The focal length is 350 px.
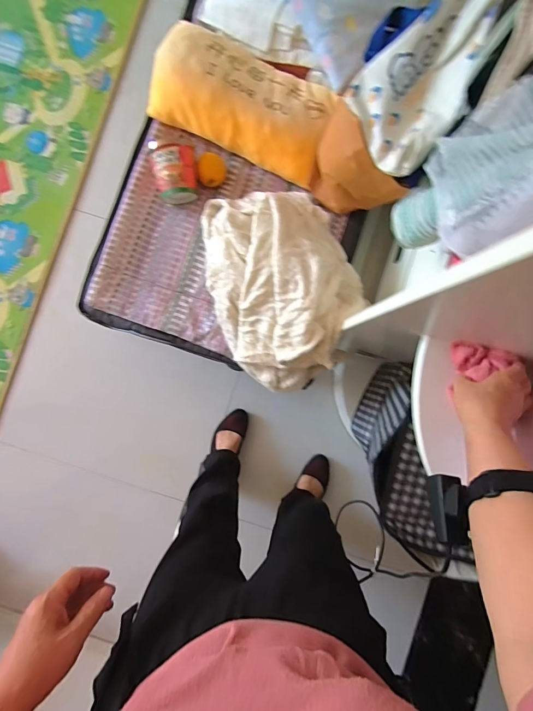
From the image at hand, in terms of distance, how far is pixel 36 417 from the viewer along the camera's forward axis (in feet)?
4.063

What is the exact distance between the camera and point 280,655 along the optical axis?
0.287m

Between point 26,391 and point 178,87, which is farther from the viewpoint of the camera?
point 26,391

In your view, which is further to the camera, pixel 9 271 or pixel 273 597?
pixel 9 271

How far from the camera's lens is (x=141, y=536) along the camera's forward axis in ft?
4.740

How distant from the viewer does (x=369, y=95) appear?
624 mm

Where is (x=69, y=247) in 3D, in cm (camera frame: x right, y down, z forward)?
(-65.3, -35.7, 117.3)

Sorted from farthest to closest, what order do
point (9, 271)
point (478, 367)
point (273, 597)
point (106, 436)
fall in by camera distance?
point (106, 436), point (9, 271), point (478, 367), point (273, 597)

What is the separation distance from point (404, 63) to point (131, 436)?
143.4cm

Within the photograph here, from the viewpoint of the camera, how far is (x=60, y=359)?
124.9 centimetres

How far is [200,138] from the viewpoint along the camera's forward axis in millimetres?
918

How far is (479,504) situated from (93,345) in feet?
4.303

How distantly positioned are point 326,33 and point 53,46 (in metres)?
0.974

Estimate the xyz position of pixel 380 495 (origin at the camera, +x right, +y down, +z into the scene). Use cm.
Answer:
(21.8, 26.7, 67.7)

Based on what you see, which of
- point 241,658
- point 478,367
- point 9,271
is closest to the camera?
point 241,658

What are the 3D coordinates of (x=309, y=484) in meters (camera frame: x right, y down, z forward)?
(0.133, 0.400, 1.099)

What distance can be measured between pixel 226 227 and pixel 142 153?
0.336m

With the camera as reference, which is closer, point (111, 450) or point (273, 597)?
point (273, 597)

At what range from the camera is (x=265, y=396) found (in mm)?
1165

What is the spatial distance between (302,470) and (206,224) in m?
0.775

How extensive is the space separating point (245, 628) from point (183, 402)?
4.191 feet

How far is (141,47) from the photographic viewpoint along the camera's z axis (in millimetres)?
1146

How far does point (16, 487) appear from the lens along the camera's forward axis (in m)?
1.229
